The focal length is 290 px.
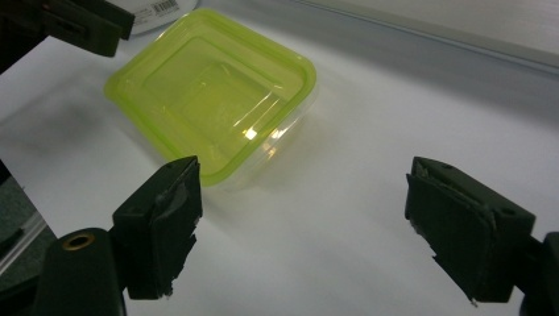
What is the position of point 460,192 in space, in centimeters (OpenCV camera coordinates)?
(4.8, 0.9, 7.4)

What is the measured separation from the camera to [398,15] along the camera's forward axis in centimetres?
23.7

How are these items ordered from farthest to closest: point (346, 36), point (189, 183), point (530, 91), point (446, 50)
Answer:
point (346, 36), point (446, 50), point (530, 91), point (189, 183)

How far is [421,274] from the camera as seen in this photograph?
0.545ft

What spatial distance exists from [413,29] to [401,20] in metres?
0.013

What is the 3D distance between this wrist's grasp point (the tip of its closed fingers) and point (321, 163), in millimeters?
101

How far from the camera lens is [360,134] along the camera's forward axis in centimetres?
21.3

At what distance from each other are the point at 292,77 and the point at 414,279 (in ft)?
0.486

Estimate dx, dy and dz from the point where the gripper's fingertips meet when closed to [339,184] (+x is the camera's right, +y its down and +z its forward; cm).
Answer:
(3.3, 1.3, 8.8)

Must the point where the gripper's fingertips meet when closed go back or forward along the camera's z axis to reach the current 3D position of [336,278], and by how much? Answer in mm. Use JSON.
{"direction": "forward", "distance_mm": 63}

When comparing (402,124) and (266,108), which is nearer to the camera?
(402,124)

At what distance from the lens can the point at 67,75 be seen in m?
0.336

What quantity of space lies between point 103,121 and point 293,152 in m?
0.201

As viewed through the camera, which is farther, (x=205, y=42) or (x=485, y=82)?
(x=205, y=42)

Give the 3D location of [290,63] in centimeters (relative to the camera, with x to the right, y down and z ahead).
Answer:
(0.8, -6.5, 19.7)

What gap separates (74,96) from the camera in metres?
0.315

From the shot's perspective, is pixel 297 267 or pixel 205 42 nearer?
pixel 297 267

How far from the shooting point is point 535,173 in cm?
17.5

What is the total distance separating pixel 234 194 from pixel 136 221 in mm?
153

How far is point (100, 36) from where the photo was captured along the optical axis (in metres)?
0.185

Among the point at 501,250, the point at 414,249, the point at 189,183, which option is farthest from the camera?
the point at 414,249

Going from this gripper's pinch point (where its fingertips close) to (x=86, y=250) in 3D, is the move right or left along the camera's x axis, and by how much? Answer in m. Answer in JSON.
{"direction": "left", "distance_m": 0.050}

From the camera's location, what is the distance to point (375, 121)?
0.707ft

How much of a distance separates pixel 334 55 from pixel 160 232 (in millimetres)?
226

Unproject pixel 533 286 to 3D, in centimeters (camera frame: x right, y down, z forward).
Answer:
(5.6, 2.8, 6.3)

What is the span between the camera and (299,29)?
10.90 inches

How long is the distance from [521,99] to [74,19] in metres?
0.302
